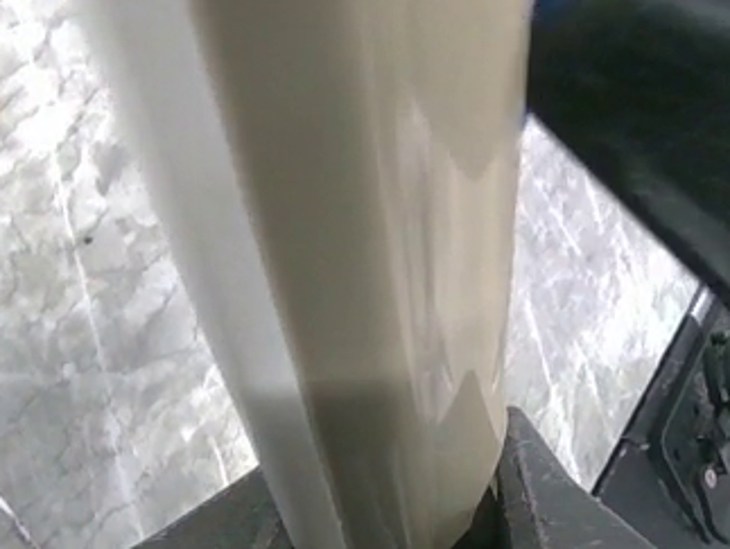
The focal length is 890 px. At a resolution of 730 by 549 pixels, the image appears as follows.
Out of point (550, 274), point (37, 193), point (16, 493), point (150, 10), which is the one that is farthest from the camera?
point (550, 274)

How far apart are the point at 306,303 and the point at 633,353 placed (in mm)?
420

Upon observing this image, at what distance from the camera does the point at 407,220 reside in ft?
0.172

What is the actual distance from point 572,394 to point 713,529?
123 mm

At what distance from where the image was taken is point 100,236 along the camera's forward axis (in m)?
0.252

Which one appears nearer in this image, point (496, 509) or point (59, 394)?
point (496, 509)

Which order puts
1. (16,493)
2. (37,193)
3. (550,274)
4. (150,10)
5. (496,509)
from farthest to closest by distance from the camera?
1. (550,274)
2. (37,193)
3. (16,493)
4. (496,509)
5. (150,10)

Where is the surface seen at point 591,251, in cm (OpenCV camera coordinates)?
(11.6, -1.2, 44.5)

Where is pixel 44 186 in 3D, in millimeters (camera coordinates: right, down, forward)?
(-84, -23, 245)

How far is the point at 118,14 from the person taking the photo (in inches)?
1.60

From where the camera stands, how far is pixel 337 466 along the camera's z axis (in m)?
0.069

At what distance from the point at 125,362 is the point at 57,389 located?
0.067 ft

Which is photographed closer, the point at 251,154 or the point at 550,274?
the point at 251,154

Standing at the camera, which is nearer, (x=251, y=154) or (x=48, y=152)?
(x=251, y=154)

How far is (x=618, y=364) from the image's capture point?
17.00 inches

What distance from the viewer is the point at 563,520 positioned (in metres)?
0.092

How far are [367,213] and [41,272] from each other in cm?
20.5

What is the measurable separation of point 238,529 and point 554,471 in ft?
0.134

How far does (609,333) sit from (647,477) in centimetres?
7.4

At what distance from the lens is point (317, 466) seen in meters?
0.069

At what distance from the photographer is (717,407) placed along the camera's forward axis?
1.547ft

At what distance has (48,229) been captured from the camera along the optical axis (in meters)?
0.242

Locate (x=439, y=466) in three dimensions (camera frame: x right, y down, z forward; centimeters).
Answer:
(0.7, 1.8, 8.0)
